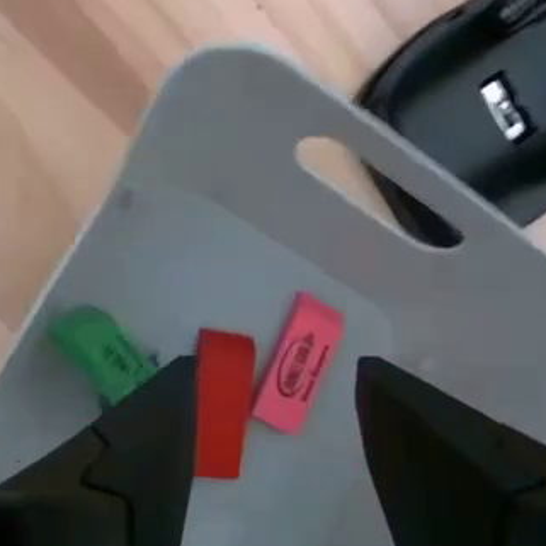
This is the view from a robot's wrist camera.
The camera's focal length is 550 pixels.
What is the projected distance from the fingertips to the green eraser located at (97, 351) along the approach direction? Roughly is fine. 5 cm
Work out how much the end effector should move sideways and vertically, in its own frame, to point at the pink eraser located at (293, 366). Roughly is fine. right 1 cm; down 4 cm
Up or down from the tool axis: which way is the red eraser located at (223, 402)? down
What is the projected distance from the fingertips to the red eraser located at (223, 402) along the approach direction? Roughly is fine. 6 cm
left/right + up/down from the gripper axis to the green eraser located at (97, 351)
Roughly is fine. left 5 cm; down 2 cm
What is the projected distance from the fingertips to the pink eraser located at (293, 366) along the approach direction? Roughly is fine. 8 cm
